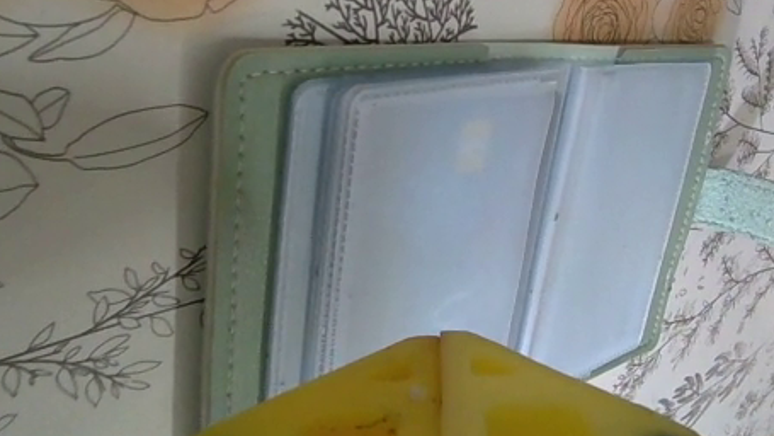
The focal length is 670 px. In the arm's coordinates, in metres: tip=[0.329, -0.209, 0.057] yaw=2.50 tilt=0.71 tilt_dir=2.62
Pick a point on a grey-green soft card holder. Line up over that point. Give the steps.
Grey-green soft card holder: pixel (633, 184)
Spot straight below the gripper: (322, 274)
Offset right in the picture ~ 0.097 m
Offset up in the picture ~ -0.015 m (measured in the arm's xy plane; from this camera angle, the point appears above the landing spot)
Picture right, in the arm's axes = (cos(yaw), sin(yaw)) = (cos(2.50), sin(2.50)) = (-0.801, 0.598)
Picture up, in the arm's axes = (-sin(yaw), cos(yaw)) = (-0.598, -0.801)
Move = offset right * picture right + offset up * picture up = 0.097 * (-0.801, 0.598) + (-0.015) * (-0.598, -0.801) = (-0.069, 0.070) m
Goal = tip + move = (0.329, -0.209) + (-0.069, 0.070) = (0.260, -0.139) m
Distance to move = sqrt((-0.069)**2 + 0.070**2) = 0.098 m
Lined up to begin with (within 0.02 m)? 0.098 >= 0.02, so no
